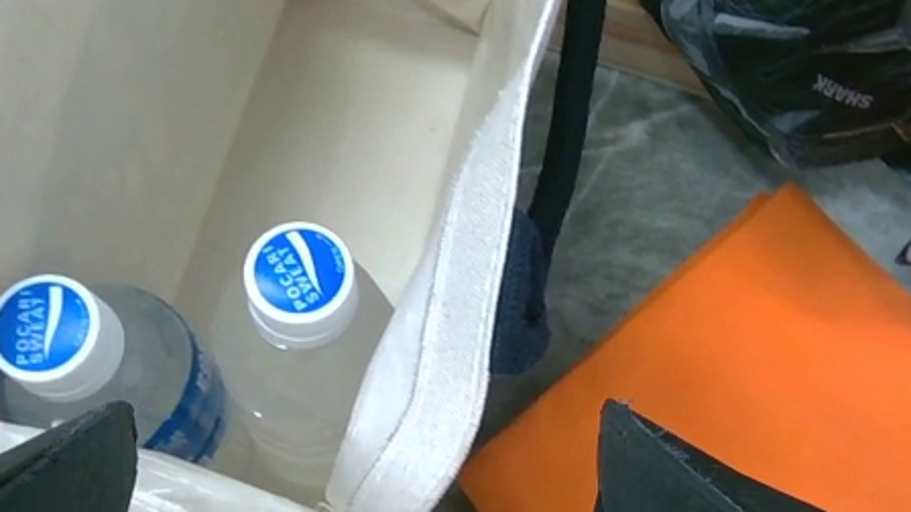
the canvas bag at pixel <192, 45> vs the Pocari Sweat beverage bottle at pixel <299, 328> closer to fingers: The Pocari Sweat beverage bottle.
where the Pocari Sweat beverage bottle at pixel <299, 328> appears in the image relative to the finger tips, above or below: Above.
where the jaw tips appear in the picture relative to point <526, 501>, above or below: Above.
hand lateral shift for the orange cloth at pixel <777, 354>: Right 195 mm.
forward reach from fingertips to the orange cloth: 160 mm.
